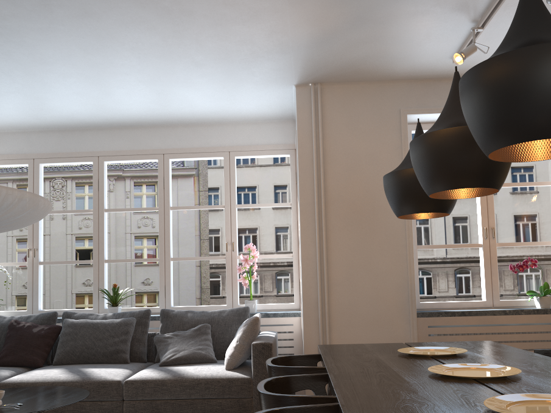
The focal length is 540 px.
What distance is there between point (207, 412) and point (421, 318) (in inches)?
74.3

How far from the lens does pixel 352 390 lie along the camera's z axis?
6.11ft

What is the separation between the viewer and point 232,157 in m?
5.64

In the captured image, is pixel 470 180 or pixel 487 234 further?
pixel 487 234

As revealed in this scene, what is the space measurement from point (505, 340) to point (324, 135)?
89.5 inches

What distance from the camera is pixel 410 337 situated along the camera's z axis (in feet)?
14.4

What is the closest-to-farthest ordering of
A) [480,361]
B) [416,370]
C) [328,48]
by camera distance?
[416,370]
[480,361]
[328,48]

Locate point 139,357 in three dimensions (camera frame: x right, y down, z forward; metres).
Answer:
(-1.19, 1.33, 4.65)

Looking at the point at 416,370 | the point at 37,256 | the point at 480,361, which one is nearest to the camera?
the point at 416,370

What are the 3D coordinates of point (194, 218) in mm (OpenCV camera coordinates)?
(-9110, 1393, 60648)

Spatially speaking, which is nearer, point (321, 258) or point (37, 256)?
point (321, 258)

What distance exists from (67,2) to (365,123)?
8.13 ft

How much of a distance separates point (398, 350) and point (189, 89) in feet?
9.79

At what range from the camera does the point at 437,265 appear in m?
50.0

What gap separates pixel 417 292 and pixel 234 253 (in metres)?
1.87

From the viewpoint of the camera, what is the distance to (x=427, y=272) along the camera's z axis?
50.2m

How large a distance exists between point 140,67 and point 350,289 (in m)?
2.45

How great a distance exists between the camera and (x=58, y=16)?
3.48 metres

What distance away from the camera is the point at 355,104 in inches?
185

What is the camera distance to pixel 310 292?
447 centimetres

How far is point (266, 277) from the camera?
59124 mm

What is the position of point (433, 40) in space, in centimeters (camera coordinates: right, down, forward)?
(113, -119, 396)

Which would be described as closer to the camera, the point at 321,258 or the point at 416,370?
the point at 416,370
